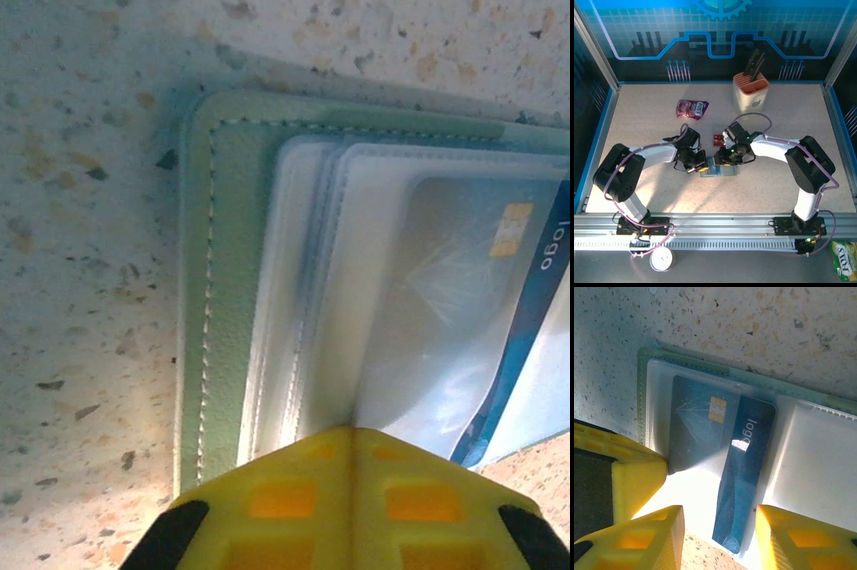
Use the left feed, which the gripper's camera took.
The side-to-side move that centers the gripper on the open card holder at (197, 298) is 23 mm to the left.
